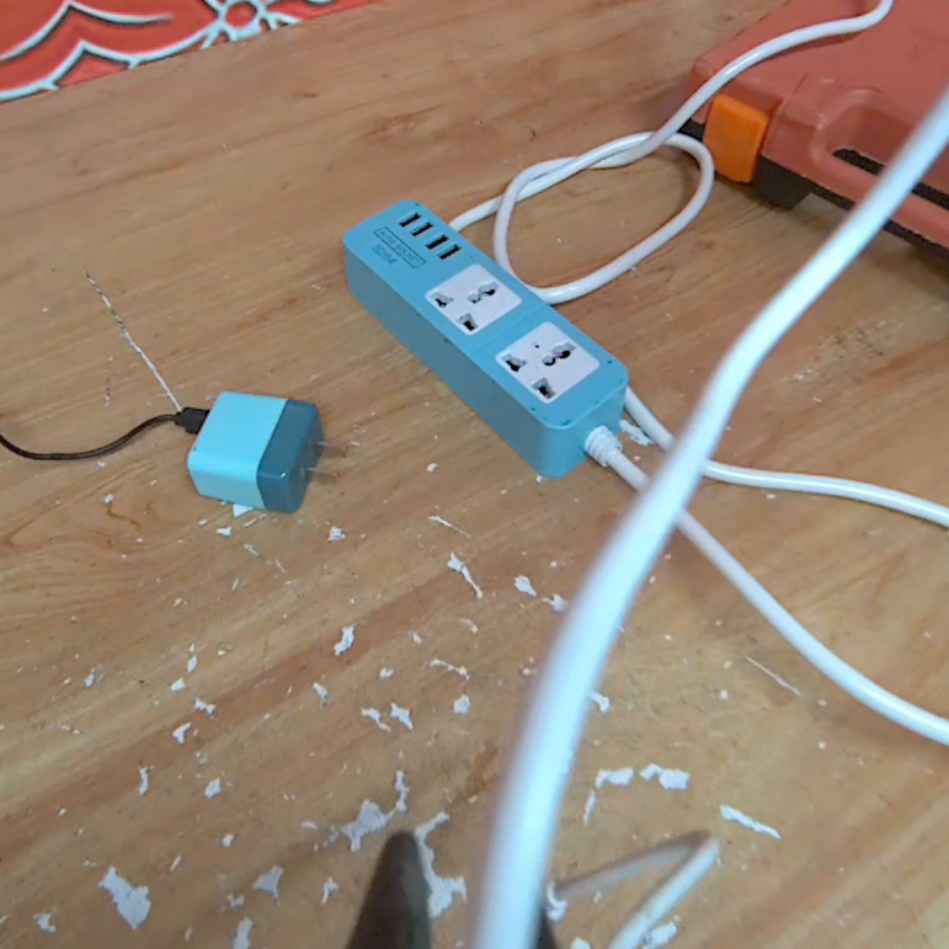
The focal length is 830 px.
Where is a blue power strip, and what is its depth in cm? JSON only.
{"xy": [458, 309], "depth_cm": 38.4}
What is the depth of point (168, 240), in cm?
46.4
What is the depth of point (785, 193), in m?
0.47
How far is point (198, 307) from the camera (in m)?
0.43
